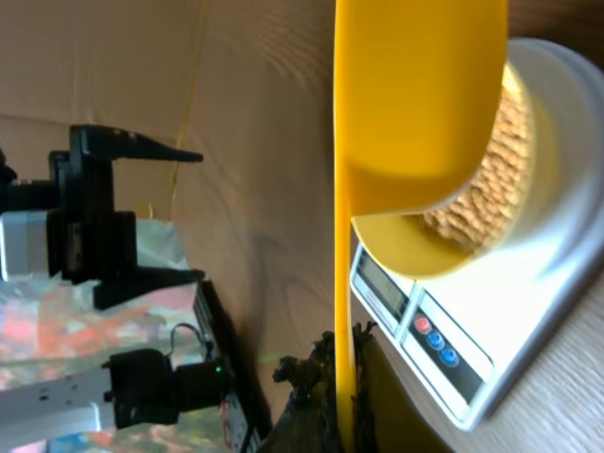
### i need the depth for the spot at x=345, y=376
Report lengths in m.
0.075 m

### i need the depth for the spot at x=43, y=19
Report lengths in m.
0.771 m

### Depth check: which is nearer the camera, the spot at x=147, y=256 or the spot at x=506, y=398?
The spot at x=506, y=398

